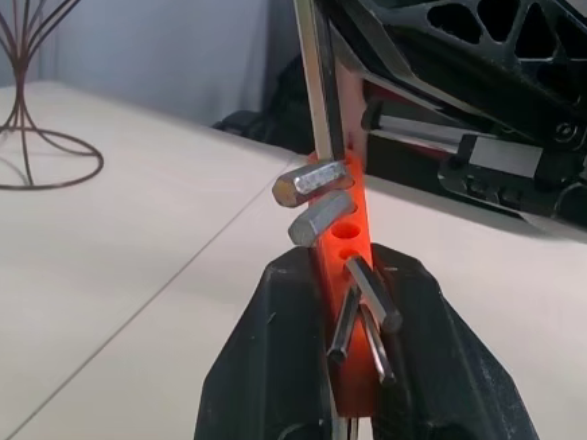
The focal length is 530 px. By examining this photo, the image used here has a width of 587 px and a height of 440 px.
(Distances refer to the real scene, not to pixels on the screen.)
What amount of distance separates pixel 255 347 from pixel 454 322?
1.13 inches

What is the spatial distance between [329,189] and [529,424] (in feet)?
0.147

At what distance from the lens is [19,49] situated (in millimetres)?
473

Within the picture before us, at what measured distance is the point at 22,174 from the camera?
1.538 feet

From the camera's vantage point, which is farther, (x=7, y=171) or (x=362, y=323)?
(x=7, y=171)

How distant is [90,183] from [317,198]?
43.7 centimetres

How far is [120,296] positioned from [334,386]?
298 mm

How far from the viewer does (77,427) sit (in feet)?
0.813

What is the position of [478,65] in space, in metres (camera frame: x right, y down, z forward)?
(0.030, -0.025, 0.086)

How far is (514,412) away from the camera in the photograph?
2.50 inches

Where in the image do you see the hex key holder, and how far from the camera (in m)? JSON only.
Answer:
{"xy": [346, 287], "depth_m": 0.079}

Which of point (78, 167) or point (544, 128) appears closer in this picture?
point (544, 128)

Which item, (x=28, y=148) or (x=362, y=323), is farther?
(x=28, y=148)

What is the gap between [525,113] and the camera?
0.100 meters

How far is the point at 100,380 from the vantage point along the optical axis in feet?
0.909

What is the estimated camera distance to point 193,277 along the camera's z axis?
382mm

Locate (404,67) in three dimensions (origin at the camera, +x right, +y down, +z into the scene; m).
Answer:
(0.018, -0.025, 0.086)

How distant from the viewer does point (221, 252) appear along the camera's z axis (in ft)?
1.394
